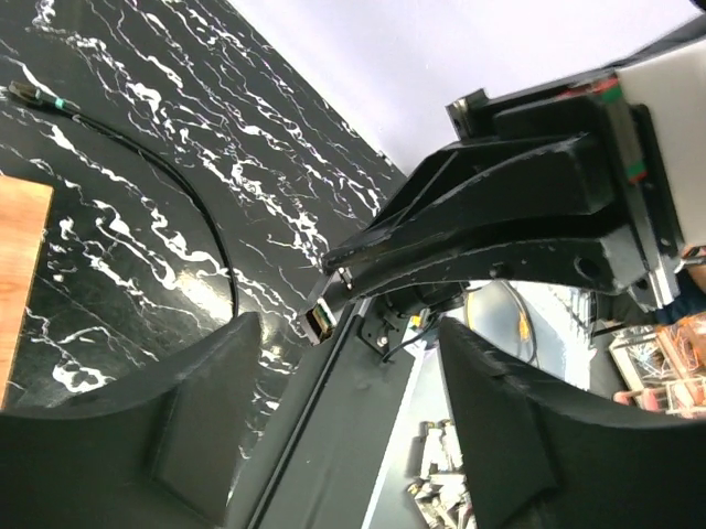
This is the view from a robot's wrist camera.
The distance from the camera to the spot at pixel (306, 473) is 48.0 centimeters.
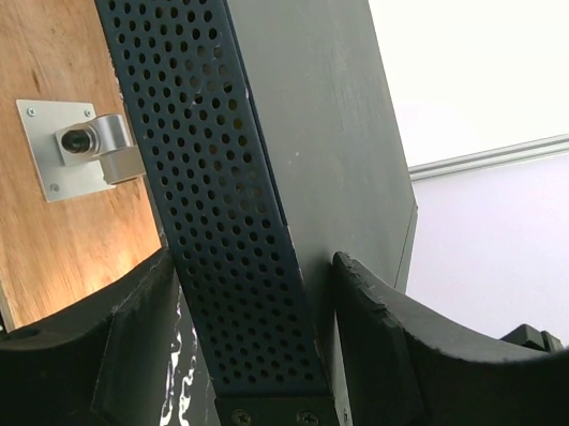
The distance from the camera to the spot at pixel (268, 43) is 13.3 centimeters.
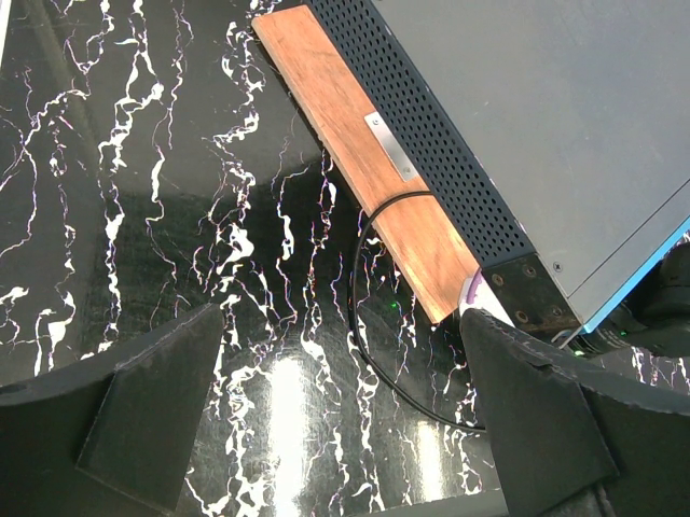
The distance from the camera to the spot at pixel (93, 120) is 43.2 centimeters.
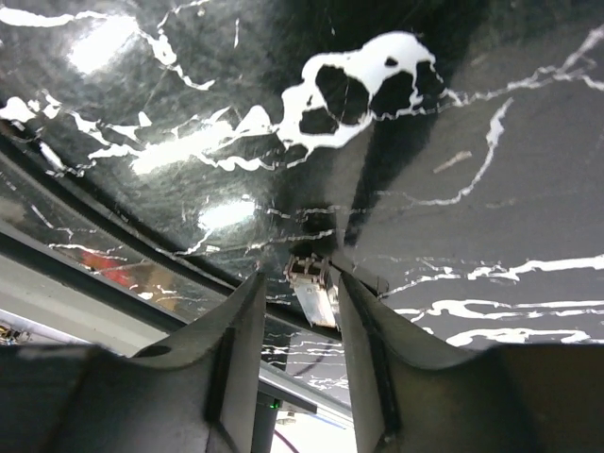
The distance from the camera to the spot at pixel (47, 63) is 9.4 centimeters.
